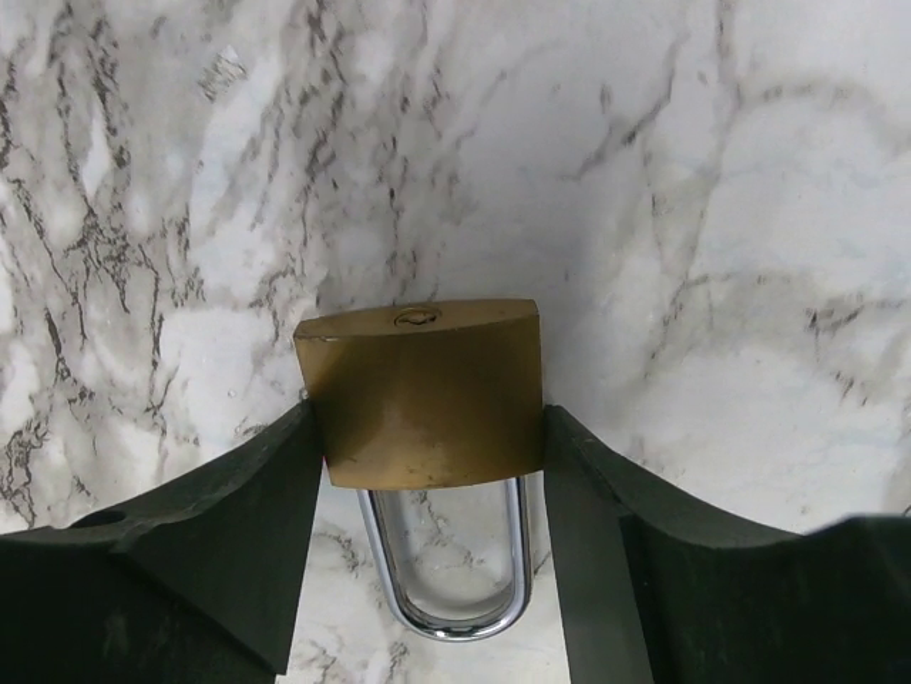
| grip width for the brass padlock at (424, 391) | 5.5 centimeters |
